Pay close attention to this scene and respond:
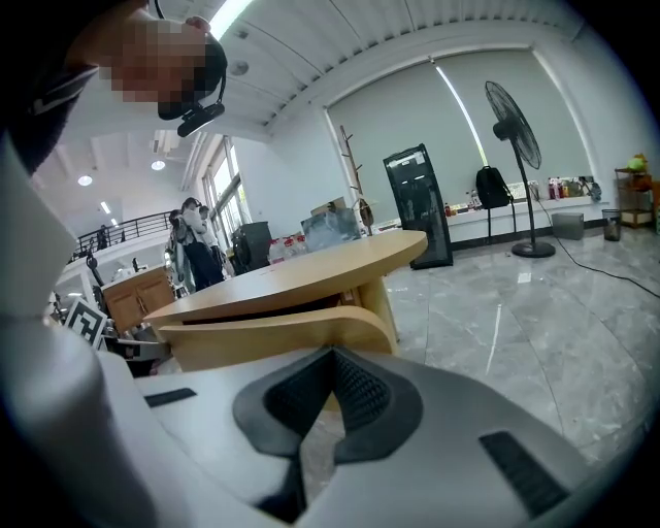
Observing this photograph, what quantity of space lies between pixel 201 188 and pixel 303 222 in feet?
21.537

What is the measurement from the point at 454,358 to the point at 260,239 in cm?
275.0

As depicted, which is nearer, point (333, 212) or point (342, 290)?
point (342, 290)

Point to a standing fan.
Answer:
[516,135]

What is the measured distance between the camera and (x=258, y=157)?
2.664m

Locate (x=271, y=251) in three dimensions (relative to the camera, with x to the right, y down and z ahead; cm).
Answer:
(-86.6, -22.7, 215.0)

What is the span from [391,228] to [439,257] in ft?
3.148

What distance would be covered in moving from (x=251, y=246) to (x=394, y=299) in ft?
7.400

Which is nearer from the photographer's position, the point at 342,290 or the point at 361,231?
the point at 342,290

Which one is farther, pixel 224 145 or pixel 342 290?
pixel 224 145

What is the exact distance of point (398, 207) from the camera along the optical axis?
50.92 inches

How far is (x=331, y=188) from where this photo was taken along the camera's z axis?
2138 mm

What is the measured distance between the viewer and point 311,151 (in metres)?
2.090

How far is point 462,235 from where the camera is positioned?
1.431 meters

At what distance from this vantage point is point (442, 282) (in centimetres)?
96.3

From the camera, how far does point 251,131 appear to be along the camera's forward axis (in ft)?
6.564

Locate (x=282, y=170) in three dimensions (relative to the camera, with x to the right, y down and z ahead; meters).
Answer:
(-0.902, -1.742, 2.484)

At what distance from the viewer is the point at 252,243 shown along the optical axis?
235.6 centimetres

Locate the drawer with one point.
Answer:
(269, 335)
